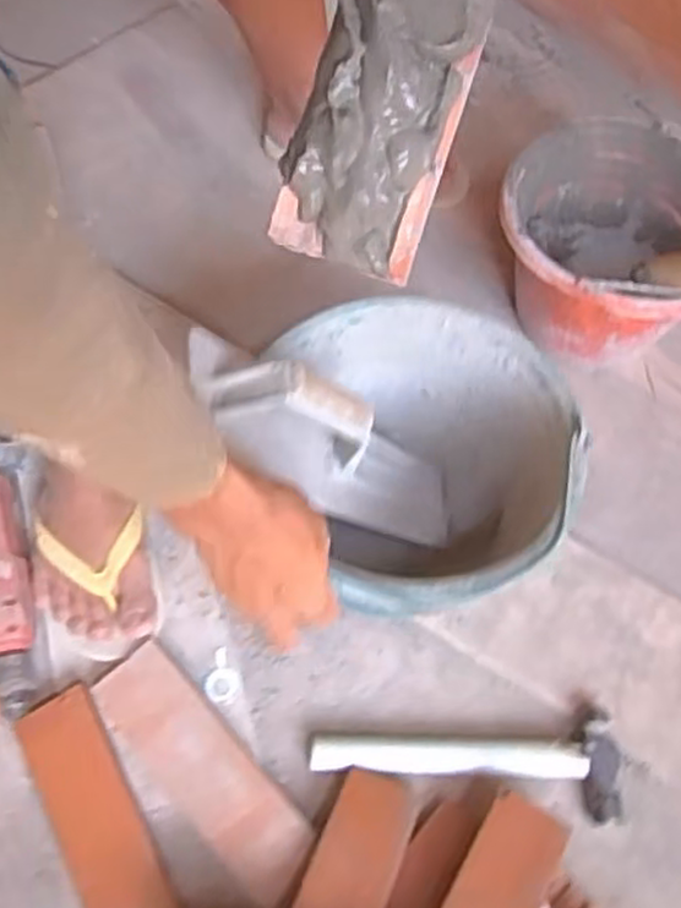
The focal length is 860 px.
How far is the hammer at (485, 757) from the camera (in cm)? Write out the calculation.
Edges: (306, 757), (623, 769)
Physical size across the view ≈ 25.9 cm
Apparent size = √((623 − 306)² + (769 − 757)²) = 317 px
Distance from the camera = focal length × physical size / apparent size = 860 × 25.9 / 317 = 70.3 cm
